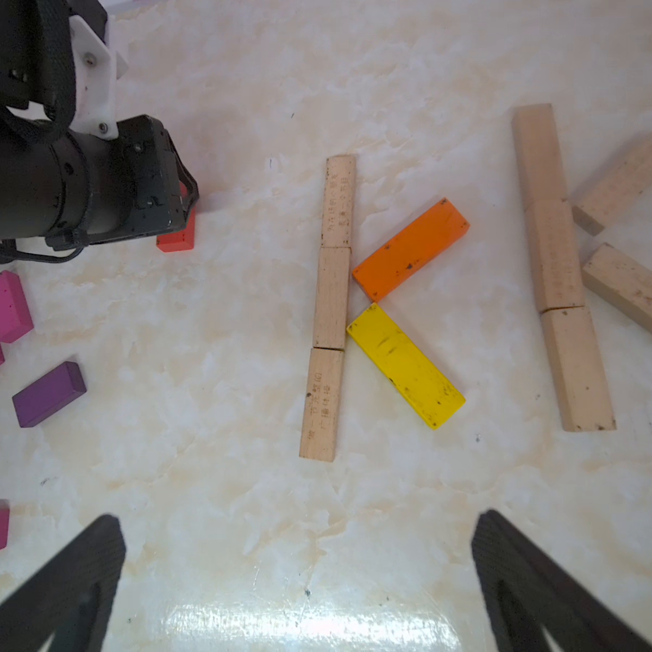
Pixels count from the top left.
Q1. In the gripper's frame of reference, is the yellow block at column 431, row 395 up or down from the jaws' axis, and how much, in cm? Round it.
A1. down 7 cm

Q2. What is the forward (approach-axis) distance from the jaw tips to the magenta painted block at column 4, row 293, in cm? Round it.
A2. roughly 26 cm

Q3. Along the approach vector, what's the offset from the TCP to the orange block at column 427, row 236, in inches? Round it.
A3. roughly 9 in

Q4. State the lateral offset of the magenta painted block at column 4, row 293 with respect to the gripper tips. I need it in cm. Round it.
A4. left 28 cm

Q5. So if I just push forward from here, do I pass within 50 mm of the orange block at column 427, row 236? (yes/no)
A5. no

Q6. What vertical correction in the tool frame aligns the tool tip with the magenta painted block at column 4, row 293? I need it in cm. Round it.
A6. down 4 cm

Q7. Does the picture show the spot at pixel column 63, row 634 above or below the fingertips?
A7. below

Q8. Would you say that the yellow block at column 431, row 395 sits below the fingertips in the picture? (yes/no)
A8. no

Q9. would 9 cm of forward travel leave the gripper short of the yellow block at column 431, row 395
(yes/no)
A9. yes

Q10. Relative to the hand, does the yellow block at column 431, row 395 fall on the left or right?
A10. right

